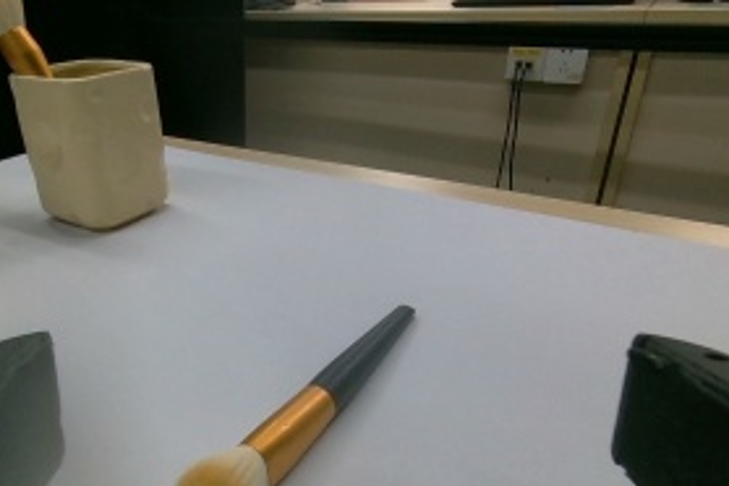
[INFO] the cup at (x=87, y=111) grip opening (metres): 0.10
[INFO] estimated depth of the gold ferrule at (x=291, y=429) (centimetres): 21
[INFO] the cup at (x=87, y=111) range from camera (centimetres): 38
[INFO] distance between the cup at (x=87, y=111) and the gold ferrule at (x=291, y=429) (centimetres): 28
